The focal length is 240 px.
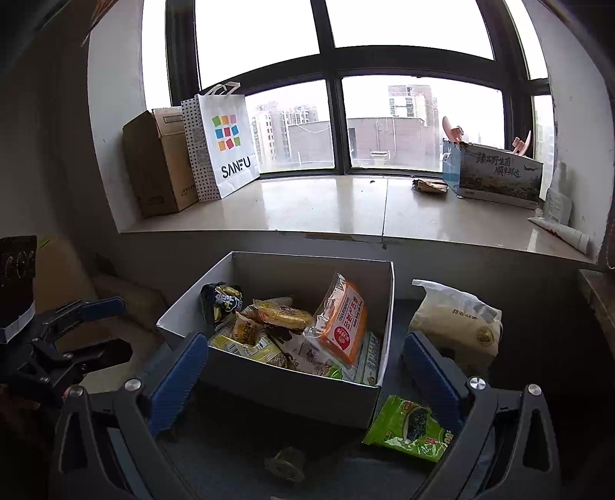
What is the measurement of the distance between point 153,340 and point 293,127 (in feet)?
3.387

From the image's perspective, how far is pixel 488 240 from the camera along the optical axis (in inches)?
13.02

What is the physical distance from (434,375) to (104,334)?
1042 millimetres

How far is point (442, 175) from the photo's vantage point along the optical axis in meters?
0.720

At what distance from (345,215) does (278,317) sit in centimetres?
27.2

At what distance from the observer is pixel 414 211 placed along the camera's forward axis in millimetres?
473

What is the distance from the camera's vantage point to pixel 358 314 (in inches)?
12.35

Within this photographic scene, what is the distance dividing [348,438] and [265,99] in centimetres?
112.0

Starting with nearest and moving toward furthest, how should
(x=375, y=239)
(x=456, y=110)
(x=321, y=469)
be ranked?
(x=321, y=469)
(x=375, y=239)
(x=456, y=110)

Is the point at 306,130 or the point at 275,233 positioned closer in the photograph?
the point at 275,233

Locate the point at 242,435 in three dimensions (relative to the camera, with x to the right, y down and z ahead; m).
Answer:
(-0.079, 0.221, 0.243)

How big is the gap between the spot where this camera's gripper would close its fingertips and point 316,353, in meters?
0.183

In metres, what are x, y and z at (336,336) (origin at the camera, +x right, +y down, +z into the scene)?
(0.038, 0.080, 0.261)

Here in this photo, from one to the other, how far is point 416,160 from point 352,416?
0.883m

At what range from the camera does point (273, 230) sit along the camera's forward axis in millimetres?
461

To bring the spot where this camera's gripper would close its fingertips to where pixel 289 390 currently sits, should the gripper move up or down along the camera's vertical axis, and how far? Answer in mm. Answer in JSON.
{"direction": "down", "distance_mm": 93}

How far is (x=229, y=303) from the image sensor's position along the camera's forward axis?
34.2 centimetres

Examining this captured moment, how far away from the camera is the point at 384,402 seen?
26.3cm

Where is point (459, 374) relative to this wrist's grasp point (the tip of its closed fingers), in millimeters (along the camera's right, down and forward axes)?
(59, 5, -60)

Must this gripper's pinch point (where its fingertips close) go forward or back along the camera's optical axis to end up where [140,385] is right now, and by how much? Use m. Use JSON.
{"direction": "back", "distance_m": 0.067}

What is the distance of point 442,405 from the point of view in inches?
2.59

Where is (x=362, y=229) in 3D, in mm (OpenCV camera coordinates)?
(107, -66, 418)

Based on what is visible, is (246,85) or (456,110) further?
(246,85)

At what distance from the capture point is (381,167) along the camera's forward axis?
0.841 metres

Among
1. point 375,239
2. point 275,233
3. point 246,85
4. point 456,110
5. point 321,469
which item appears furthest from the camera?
point 246,85

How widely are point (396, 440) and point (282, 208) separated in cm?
53.4

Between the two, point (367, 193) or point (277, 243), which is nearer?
point (277, 243)
